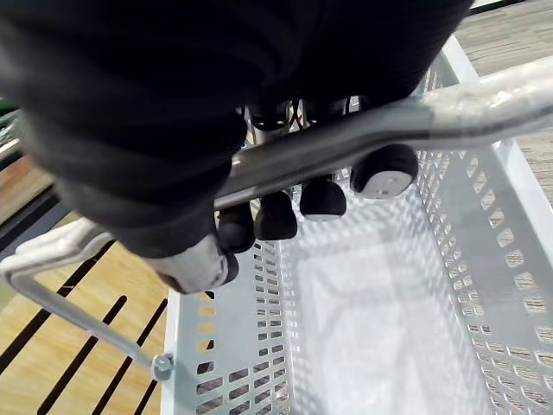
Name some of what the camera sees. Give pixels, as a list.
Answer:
- grey mesh basket (492,225)

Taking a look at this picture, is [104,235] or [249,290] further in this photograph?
[249,290]

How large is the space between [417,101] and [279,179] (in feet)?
0.15

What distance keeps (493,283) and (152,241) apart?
0.23 metres

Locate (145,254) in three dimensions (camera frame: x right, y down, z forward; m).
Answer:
(-0.034, 0.010, 0.073)

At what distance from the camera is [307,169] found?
0.08 metres

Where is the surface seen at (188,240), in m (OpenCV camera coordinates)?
(-0.022, 0.006, 0.072)

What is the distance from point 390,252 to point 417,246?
0.103 ft

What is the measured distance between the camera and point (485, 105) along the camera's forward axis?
0.07m

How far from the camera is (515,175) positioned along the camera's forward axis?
14.2 cm

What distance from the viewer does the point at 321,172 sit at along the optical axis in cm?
8.4

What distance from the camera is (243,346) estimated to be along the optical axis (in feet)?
0.85

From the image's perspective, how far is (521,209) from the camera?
0.453 ft

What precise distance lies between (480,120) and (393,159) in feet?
0.08

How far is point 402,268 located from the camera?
31.7cm

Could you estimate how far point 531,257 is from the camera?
13.9 centimetres

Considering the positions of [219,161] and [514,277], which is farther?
[514,277]
